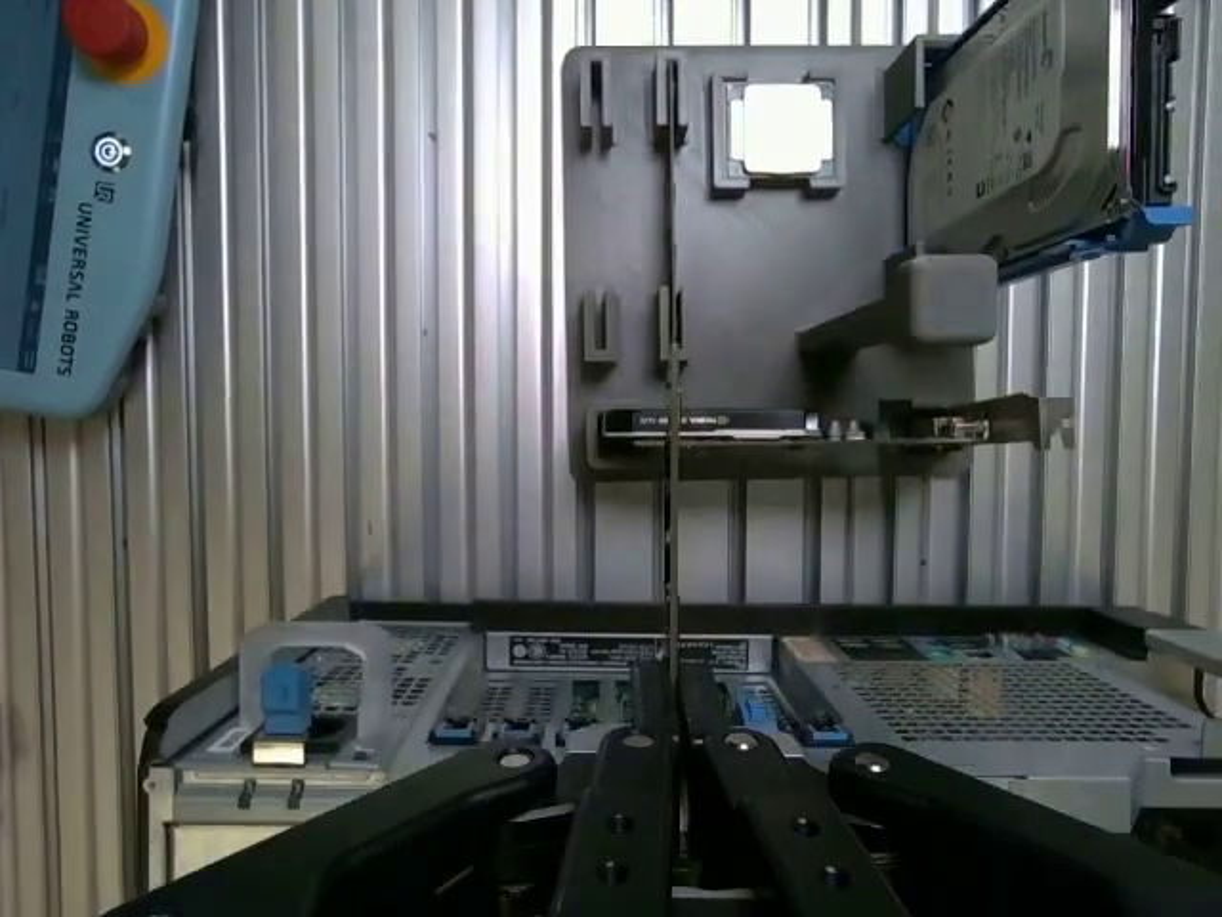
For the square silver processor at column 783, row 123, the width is 5.0cm.
